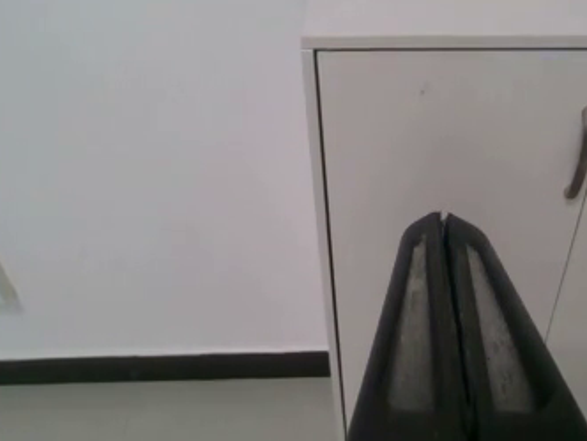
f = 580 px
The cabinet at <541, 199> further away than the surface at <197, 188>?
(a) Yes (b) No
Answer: b
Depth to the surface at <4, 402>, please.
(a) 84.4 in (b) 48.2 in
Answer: b
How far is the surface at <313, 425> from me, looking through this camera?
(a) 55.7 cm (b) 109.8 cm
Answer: b
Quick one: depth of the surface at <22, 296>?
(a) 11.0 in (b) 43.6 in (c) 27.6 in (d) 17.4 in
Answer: b
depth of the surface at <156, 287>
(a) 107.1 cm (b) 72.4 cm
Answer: a
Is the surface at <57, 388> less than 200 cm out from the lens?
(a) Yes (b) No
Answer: a
